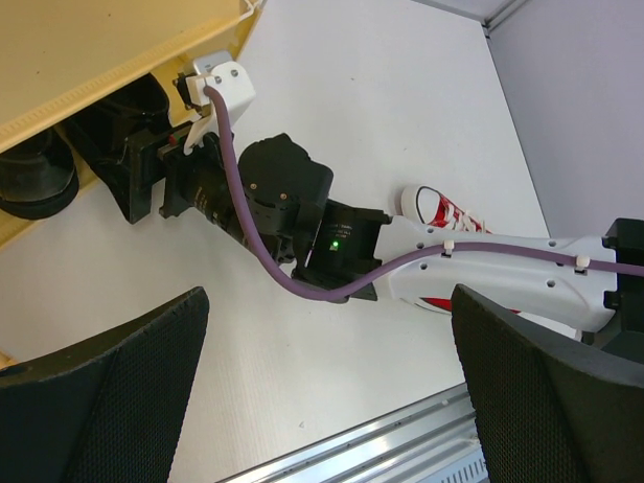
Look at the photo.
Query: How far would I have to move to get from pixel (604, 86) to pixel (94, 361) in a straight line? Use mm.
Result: 958 millimetres
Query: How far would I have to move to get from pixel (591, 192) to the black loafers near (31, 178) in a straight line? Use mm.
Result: 912 millimetres
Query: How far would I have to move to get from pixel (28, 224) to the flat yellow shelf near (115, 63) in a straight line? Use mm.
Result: 191 millimetres
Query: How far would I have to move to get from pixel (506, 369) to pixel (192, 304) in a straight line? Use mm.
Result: 98 millimetres
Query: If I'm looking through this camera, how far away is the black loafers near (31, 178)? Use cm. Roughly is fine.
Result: 34 centimetres
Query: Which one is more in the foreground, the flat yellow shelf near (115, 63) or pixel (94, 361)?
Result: pixel (94, 361)
